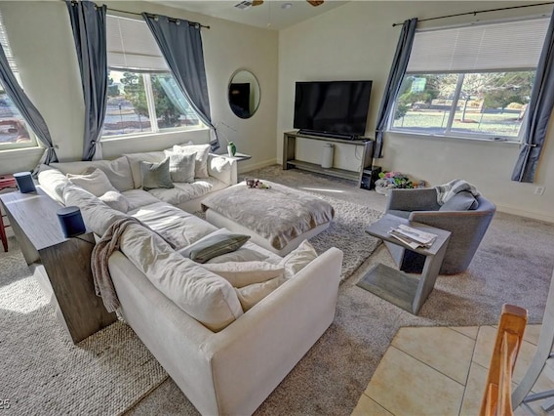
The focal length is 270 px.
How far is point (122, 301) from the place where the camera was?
158 centimetres

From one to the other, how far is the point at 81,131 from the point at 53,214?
6.11 ft

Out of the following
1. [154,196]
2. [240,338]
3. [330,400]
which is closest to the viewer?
[240,338]

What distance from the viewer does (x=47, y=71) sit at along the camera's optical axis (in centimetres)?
284

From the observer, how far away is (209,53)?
4.19 metres

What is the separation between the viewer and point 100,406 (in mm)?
1377

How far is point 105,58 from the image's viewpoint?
10.3 ft

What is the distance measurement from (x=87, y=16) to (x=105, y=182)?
6.02ft

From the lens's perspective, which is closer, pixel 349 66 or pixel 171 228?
pixel 171 228

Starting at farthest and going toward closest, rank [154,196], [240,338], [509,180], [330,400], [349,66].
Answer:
1. [349,66]
2. [509,180]
3. [154,196]
4. [330,400]
5. [240,338]

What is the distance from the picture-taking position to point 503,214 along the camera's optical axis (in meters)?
3.76

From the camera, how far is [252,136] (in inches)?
209

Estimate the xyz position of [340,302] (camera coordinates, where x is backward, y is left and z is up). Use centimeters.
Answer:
(-213, -49, -73)

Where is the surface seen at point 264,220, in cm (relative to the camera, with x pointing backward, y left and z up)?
(-246, 11, -11)

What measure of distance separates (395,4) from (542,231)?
3482 millimetres

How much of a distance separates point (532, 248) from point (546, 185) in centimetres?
108

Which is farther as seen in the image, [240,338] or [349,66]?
[349,66]

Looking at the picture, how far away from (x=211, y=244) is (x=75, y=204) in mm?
1041

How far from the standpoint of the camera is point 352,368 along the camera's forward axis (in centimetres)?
163

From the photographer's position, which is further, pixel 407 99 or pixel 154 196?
pixel 407 99

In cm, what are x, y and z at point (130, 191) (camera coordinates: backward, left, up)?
(-317, 175, 19)

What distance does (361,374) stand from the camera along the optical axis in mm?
1599

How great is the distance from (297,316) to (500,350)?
0.91m
